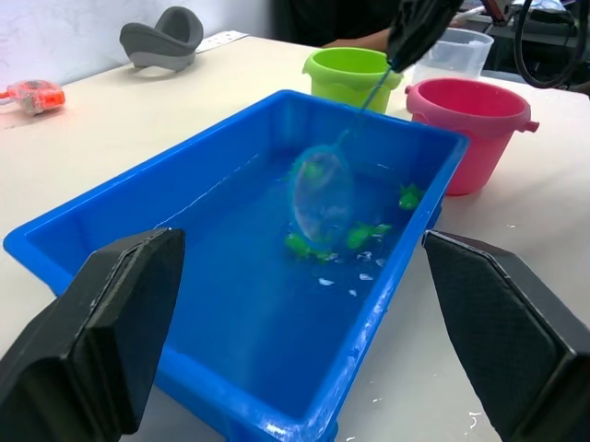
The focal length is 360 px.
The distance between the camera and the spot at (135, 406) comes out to 0.064 m.
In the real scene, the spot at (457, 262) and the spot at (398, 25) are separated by 0.224 m, point to point.
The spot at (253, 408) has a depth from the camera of 0.121 m.
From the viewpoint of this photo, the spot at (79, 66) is 0.614 m away.
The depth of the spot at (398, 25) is 0.249 m.
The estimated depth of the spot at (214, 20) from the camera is 0.821 m.
